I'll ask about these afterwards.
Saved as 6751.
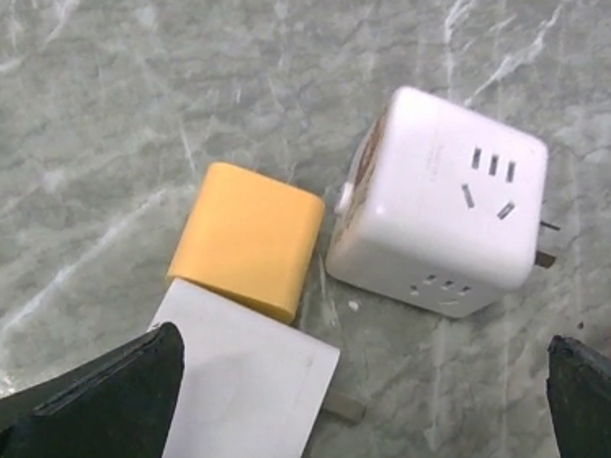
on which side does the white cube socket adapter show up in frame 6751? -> right
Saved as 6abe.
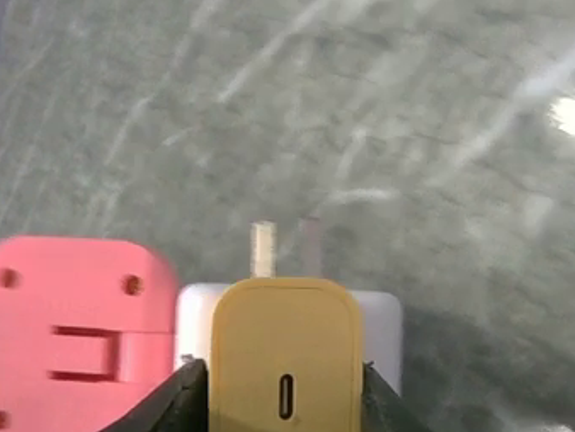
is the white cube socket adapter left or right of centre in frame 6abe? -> right
